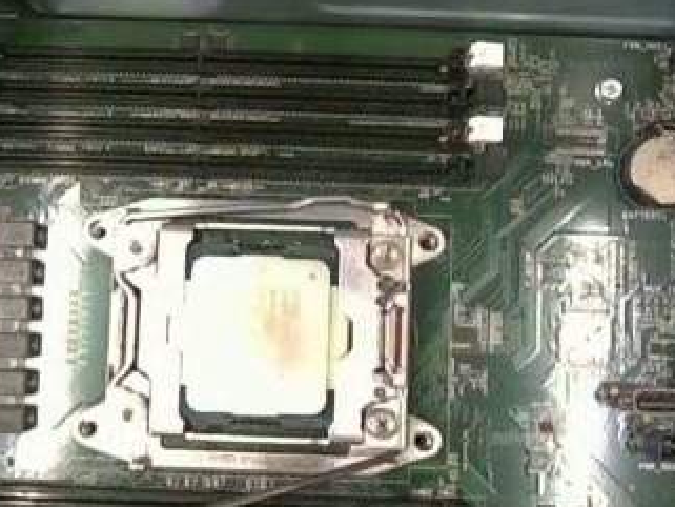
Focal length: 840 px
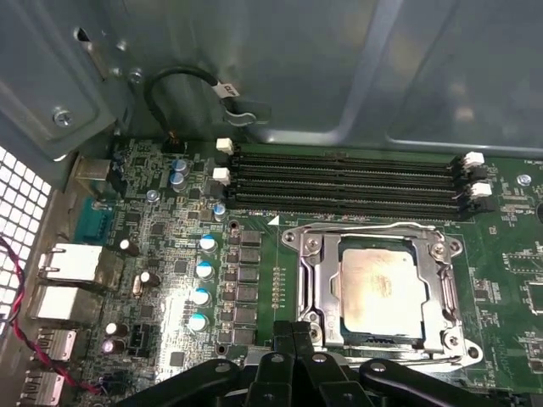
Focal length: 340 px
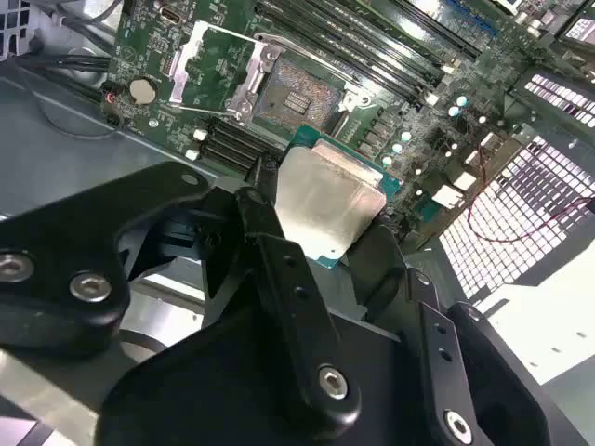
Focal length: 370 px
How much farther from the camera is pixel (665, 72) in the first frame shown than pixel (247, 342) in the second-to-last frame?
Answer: 84 millimeters
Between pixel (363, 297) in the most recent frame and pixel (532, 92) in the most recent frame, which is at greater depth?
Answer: pixel (532, 92) in the most recent frame
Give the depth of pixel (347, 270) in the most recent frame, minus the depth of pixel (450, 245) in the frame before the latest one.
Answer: 138 millimeters
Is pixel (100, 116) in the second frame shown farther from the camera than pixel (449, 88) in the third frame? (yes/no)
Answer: no
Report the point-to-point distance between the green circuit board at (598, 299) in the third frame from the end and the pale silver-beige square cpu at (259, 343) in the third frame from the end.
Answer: 97 millimeters
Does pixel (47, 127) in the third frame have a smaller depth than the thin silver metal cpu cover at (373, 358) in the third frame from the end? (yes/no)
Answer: no
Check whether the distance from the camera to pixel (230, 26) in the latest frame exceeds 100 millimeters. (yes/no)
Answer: yes
